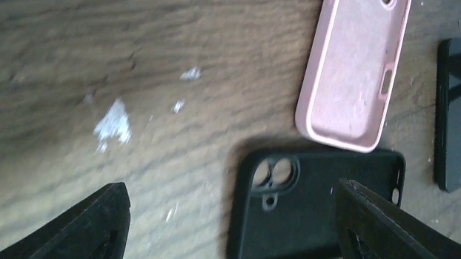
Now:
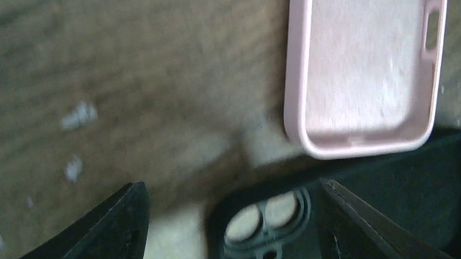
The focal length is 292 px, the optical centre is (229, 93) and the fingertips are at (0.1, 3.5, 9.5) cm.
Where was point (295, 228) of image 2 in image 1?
[287, 187]
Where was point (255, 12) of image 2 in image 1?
[293, 43]
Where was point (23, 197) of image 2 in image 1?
[149, 114]
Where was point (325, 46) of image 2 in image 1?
[326, 75]
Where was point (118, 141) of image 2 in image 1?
[206, 96]
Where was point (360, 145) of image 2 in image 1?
[336, 141]
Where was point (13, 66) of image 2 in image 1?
[168, 34]
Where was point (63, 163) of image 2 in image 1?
[174, 100]
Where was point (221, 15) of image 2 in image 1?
[275, 39]
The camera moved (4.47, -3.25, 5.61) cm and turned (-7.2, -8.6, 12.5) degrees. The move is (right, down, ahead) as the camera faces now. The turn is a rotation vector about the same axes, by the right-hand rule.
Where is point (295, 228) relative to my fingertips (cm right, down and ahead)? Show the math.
In image 1: (287, 187)
Lens distortion: small
With the camera's turn undone = (287, 187) rotated by (7.2, 8.6, -12.5) degrees = (347, 132)
Parallax in y = 132 − 228 = -96 px
Pixels from centre = 132 − 93 = 39 px
Depth = (focal length × move down − pixels from centre × move ahead) / parallax = (292 × (-3.25) − 39 × 5.61) / (-96) = (-949 − 218.79) / (-96) = -1167.79 / (-96) = 12.2 cm
Right of the camera = (x − centre x) × depth / focal length = (295 − 229) × 12.2 / 292 = 2.8 cm
Down from the camera = (y − centre y) × depth / focal length = (228 − 93) × 12.2 / 292 = 5.6 cm
Offset = (right, down, depth) − fingertips = (2.8, 5.6, 12.2) − (0.1, 3.5, 9.5) = (2.7, 2.1, 2.7) cm
Between the fingers? no
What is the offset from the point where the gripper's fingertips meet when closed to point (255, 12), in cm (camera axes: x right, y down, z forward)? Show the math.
In image 1: (293, 43)
Lens distortion: small
With the camera's turn undone = (293, 43) rotated by (7.2, 8.6, -12.5) degrees = (326, -18)
Parallax in x = 326 − 255 = 71 px
Pixels from centre = 326 − 229 = 97 px
Depth = (focal length × move right − pixels from centre × move ahead) / parallax = (292 × 4.47 − 97 × 5.61) / 71 = (1305.24 − 544.17) / 71 = 761.07 / 71 = 10.7 cm
Right of the camera = (x − centre x) × depth / focal length = (255 − 229) × 10.7 / 292 = 1.0 cm
Down from the camera = (y − centre y) × depth / focal length = (12 − 93) × 10.7 / 292 = -3.0 cm
Offset = (right, down, depth) − fingertips = (1.0, -3.0, 10.7) − (0.1, 3.5, 9.5) = (0.9, -6.5, 1.2) cm
Between the fingers? no
